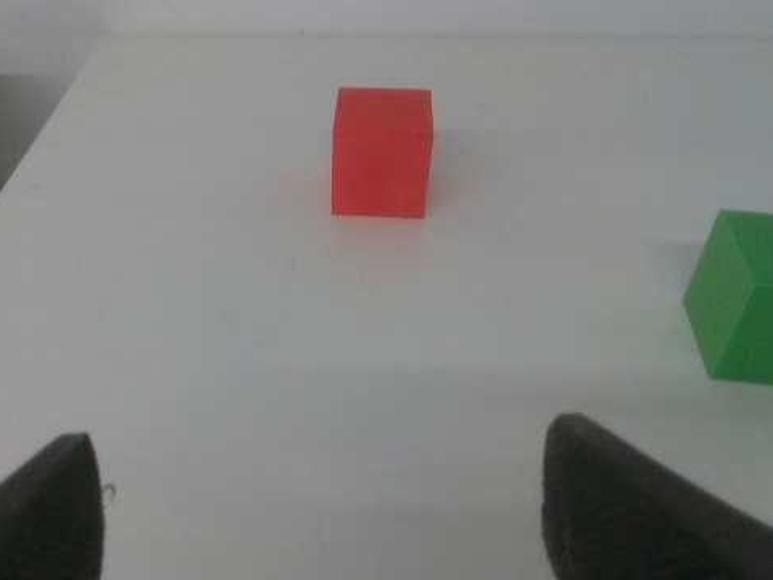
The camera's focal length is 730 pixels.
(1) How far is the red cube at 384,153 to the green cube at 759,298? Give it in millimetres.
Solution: 177 mm
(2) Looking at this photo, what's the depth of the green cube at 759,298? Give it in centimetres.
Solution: 27.5 cm
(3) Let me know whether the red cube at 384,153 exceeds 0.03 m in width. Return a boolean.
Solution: True
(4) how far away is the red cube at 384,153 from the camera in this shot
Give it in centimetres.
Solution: 37.0 cm
